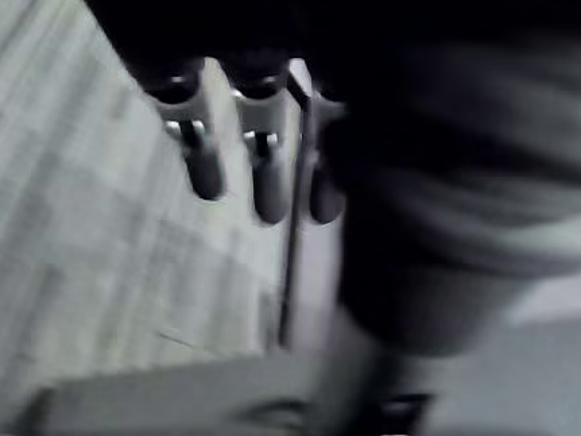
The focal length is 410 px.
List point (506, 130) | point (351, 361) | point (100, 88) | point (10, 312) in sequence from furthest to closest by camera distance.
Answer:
point (100, 88), point (10, 312), point (351, 361), point (506, 130)

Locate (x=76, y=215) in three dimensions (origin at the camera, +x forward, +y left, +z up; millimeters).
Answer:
(665, 344, 3)

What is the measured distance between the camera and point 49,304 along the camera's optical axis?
586mm

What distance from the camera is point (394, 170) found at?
61 mm

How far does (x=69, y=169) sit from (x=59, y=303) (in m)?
0.22

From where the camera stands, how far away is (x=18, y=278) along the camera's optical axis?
56.1cm

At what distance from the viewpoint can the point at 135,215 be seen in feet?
2.52

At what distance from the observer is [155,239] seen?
0.79 meters

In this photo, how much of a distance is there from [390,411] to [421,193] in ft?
0.51

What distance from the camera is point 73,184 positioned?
2.214ft

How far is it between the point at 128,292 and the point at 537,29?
0.74 meters

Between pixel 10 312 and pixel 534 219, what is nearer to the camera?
pixel 534 219

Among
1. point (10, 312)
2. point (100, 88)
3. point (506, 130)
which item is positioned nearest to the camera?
point (506, 130)

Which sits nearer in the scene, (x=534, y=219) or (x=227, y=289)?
(x=534, y=219)

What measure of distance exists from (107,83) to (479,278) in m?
0.86

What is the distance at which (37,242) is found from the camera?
59.8 cm

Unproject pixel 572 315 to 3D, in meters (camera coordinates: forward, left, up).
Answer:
(0.251, -0.180, -0.062)

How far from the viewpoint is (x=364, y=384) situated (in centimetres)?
15.7

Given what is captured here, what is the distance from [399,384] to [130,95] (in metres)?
0.83

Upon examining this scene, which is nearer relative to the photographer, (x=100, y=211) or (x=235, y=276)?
(x=100, y=211)

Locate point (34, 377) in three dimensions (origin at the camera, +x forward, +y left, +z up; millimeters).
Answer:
(540, 345, -215)

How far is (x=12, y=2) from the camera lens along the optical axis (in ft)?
2.21

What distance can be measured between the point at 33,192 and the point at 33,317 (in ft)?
0.60
